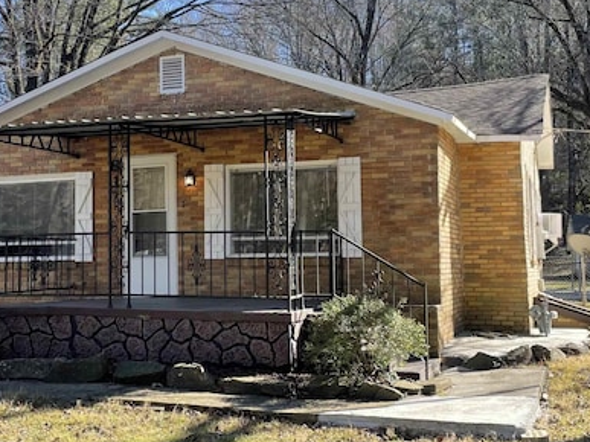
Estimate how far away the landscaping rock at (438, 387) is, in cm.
802.0
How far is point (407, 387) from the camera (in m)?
7.844
